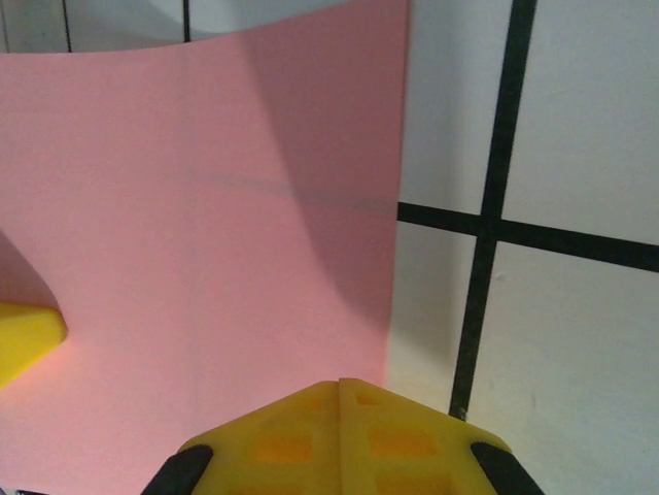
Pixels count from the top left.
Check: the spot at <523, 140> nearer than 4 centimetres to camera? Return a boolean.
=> False
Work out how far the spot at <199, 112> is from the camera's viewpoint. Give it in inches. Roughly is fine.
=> 5 inches.
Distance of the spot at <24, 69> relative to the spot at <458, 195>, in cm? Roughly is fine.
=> 17 centimetres.
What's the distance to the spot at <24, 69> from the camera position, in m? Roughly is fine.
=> 0.15 metres.
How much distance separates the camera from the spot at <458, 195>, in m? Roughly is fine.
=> 0.08 metres.
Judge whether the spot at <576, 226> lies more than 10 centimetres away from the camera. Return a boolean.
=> False
